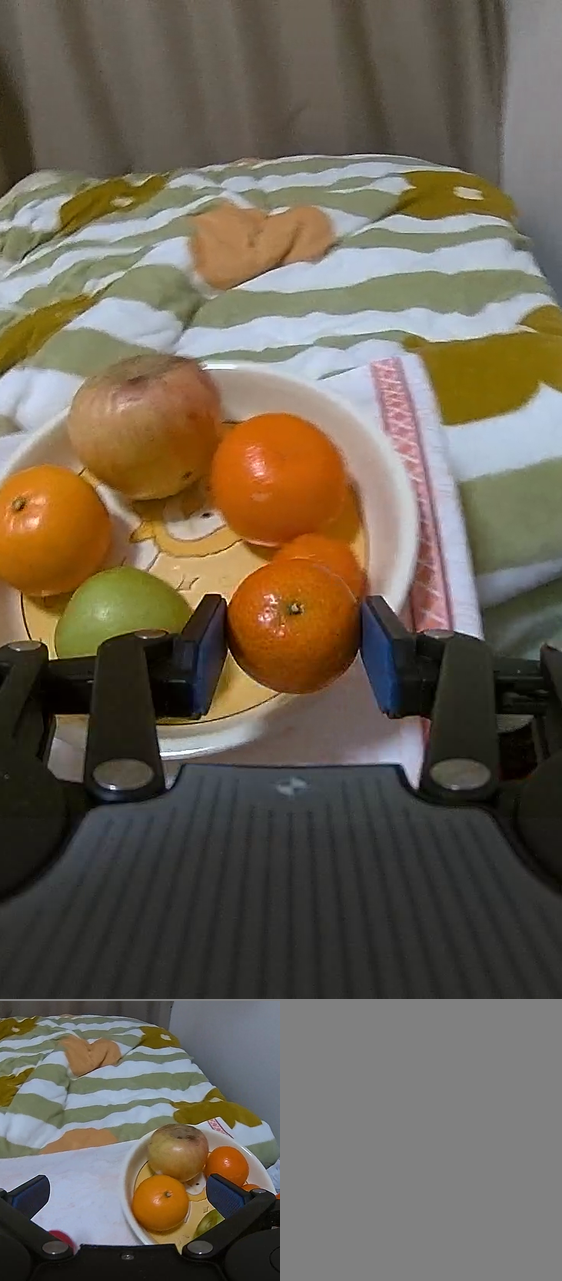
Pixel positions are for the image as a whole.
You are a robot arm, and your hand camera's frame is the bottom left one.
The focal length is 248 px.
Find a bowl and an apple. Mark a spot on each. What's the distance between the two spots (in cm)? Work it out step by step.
Bowl: pixel (131, 1165), depth: about 28.0 cm
Apple: pixel (177, 1151), depth: about 26.3 cm
Difference in the image plane: about 5.3 cm
Depth difference = 28.0 - 26.3 = 1.7 cm
Straight-line distance = sqrt(difference in the image plane^2 + depth difference^2) = sqrt(5.3^2 + 1.7^2) = 5.6 cm
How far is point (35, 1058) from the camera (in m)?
0.757
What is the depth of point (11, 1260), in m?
0.052
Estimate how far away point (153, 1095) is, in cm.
72.5
